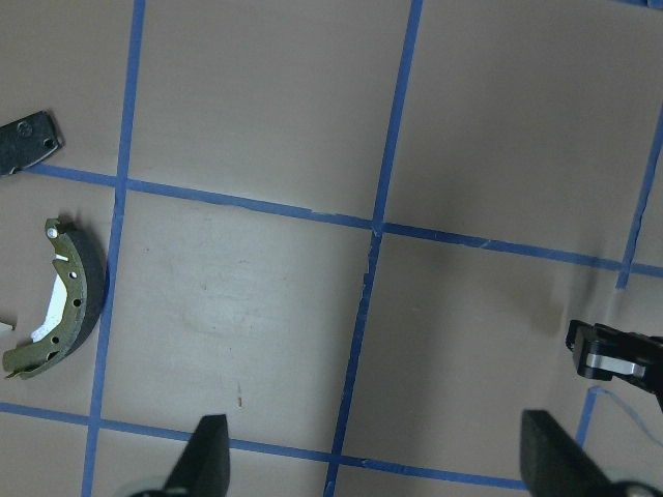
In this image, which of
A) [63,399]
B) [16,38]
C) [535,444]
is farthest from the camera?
[63,399]

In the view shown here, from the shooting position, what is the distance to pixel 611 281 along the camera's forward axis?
0.434m

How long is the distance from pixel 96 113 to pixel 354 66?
21.9cm

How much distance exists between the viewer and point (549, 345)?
1.458 feet

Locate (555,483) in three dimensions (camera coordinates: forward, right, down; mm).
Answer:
(122, 56, 60)

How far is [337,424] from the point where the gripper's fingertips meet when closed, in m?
0.314

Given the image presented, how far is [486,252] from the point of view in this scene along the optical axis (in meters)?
0.428

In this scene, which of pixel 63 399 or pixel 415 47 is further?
pixel 63 399

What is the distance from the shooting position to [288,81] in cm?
39.9

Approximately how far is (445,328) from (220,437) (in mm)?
334

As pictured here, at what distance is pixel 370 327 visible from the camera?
43.8 cm

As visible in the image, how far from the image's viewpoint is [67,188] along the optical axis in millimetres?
411

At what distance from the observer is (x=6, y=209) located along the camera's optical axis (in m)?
0.413

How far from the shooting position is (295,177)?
41.3cm

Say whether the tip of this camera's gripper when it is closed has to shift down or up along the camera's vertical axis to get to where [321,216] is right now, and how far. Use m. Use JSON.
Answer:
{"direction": "up", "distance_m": 0.085}

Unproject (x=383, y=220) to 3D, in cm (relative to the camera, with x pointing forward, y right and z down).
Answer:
(42.1, 4.2, -2.4)

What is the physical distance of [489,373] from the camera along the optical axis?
448 mm

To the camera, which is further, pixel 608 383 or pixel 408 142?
pixel 608 383

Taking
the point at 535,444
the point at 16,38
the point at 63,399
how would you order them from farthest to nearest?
the point at 63,399, the point at 16,38, the point at 535,444

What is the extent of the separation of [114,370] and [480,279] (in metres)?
0.345

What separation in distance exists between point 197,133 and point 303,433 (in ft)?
0.956

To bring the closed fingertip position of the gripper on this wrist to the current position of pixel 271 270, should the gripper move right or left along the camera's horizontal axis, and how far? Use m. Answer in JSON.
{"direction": "left", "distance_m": 0.069}

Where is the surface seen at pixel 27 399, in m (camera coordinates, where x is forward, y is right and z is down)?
(0.445, -0.288, 0.141)

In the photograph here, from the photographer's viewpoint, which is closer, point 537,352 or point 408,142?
point 408,142

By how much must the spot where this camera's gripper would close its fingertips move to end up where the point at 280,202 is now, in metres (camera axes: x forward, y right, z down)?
(0.256, -0.060, -0.098)

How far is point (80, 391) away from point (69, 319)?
8.3cm

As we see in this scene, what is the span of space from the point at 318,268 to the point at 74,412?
0.268 metres
